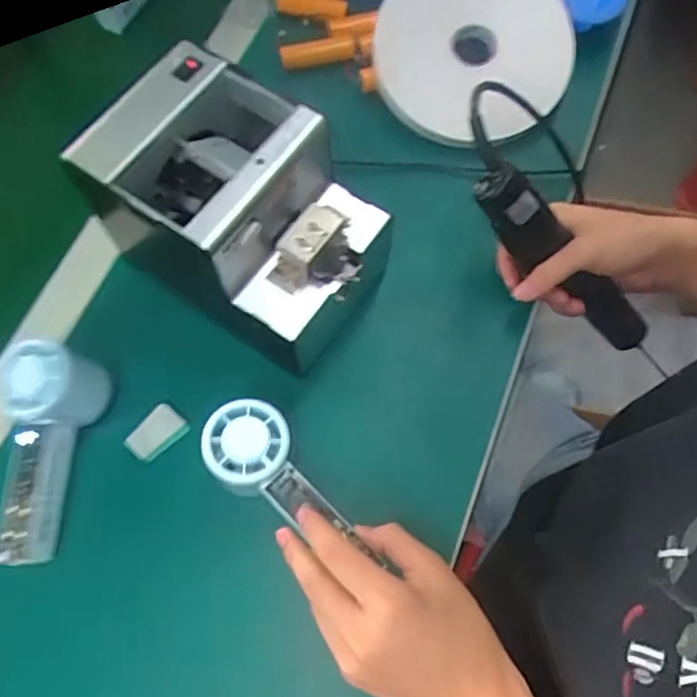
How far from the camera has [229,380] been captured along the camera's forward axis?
47.8 cm

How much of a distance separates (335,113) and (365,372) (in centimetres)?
22.3

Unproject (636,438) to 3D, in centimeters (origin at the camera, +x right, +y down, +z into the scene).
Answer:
(17.4, 5.4, 37.1)

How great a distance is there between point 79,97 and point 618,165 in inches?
45.34

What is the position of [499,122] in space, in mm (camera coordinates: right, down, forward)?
(130, -195, 531)

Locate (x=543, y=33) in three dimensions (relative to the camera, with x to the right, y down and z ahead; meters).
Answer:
(0.281, -0.455, 0.889)

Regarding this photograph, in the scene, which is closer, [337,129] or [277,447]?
[277,447]

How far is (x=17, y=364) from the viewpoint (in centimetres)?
42.9

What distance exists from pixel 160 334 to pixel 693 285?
41.5 cm

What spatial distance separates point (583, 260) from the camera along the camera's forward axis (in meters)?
0.45

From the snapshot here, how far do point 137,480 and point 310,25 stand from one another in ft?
1.48

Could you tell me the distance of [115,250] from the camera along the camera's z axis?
0.49 m

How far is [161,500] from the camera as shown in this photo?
0.48 meters

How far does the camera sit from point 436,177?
1.824 ft

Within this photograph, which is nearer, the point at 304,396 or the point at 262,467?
the point at 262,467

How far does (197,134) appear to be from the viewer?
44.5 centimetres

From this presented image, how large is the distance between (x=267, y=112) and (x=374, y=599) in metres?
0.32

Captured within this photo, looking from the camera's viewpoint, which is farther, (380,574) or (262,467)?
(262,467)

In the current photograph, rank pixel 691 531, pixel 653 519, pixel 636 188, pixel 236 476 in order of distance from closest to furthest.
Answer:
pixel 691 531 → pixel 653 519 → pixel 236 476 → pixel 636 188

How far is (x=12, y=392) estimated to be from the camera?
16.81 inches

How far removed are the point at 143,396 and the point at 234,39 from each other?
43.5 centimetres

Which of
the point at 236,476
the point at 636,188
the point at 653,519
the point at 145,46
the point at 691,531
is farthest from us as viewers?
the point at 636,188

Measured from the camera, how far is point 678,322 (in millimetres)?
1202
